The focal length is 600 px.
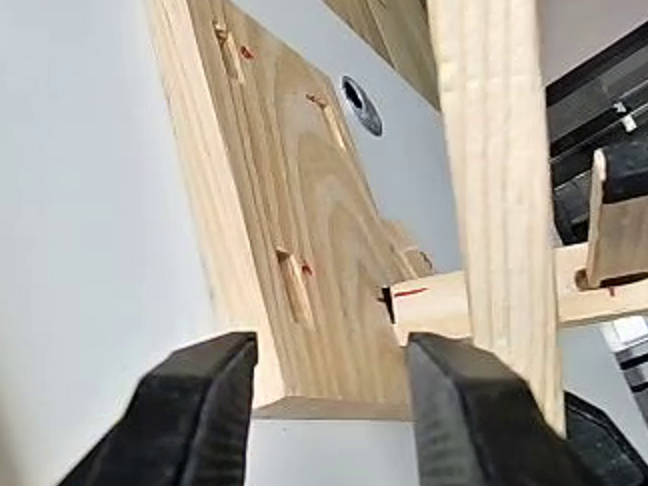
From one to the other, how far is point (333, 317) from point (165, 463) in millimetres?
214

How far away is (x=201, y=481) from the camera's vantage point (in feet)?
0.21

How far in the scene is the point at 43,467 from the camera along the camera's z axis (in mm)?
161

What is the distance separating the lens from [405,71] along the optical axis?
752 mm

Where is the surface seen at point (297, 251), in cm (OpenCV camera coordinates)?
(-1.2, 0.4, 27.8)

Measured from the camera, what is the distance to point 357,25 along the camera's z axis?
668 millimetres

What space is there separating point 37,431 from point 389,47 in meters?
0.66

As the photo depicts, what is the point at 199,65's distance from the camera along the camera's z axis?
29.6 centimetres

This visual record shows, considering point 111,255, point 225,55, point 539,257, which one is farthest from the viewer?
point 225,55

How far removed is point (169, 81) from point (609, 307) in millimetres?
222

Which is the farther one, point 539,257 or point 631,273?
point 631,273

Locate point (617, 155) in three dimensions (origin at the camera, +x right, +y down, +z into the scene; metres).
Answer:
(0.084, -0.025, 0.178)

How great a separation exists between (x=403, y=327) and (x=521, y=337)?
0.19 m

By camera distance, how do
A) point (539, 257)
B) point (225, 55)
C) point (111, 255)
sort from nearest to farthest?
point (539, 257)
point (111, 255)
point (225, 55)

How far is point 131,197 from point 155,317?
0.172 ft

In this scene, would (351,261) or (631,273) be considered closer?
(631,273)

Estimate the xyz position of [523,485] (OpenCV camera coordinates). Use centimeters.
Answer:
(2.0, 2.5, 5.9)

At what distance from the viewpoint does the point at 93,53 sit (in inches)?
10.84

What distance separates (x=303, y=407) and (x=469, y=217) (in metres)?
0.14

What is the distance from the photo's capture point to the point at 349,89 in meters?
0.52

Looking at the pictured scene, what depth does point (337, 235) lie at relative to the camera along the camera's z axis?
0.32 metres

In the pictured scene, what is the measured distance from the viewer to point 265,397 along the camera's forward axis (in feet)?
0.74
